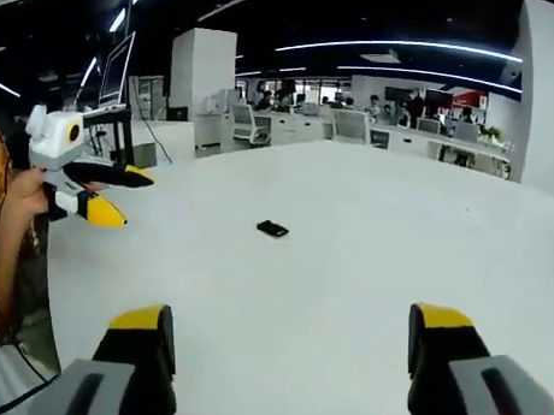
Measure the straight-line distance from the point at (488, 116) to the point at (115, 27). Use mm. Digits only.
7625
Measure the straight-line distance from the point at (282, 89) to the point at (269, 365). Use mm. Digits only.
5582
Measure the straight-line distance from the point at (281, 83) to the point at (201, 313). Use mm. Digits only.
5600
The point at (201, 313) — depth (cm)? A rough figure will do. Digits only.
20
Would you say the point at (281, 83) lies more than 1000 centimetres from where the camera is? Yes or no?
No
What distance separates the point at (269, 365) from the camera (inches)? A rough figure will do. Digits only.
6
